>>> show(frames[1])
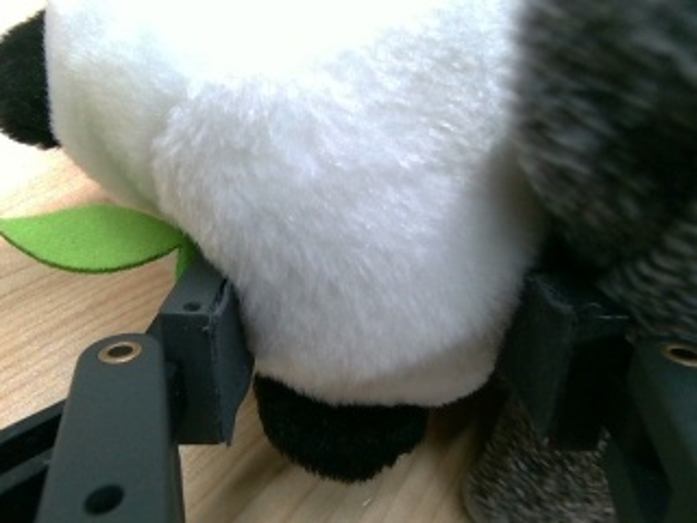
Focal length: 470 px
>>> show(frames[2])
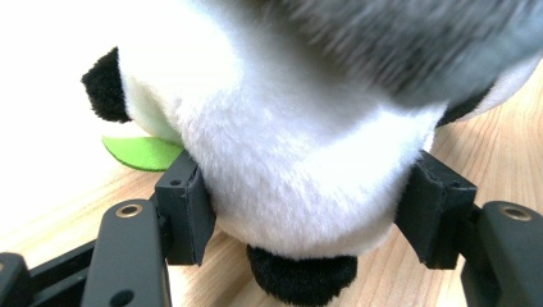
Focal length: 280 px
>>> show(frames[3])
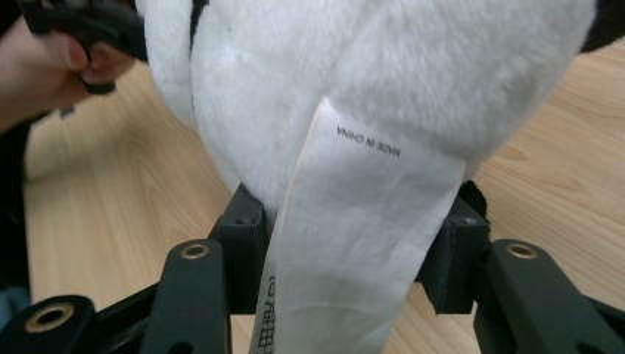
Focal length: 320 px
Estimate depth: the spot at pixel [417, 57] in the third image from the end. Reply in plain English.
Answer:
Roughly 0.072m from the viewpoint.
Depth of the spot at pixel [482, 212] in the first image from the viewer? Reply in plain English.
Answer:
The camera is 0.076m from the spot at pixel [482, 212] in the first image.
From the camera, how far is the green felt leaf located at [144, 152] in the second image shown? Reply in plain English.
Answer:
Its depth is about 0.152m.
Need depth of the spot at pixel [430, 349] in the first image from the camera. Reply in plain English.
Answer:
0.080m, roughly.
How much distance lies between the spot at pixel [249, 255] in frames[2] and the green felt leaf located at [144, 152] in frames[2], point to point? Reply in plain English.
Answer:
approx 0.082m
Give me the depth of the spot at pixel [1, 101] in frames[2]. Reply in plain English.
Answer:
Roughly 0.160m from the viewpoint.
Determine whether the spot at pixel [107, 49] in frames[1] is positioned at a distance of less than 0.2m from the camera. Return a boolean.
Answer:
true
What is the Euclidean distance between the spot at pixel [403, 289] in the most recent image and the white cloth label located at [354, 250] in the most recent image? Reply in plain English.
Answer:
Around 0.016m.
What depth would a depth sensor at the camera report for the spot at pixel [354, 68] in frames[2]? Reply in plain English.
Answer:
It's 0.078m away.
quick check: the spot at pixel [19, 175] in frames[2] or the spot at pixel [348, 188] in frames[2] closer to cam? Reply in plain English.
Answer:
The spot at pixel [348, 188] in frames[2] is closer.
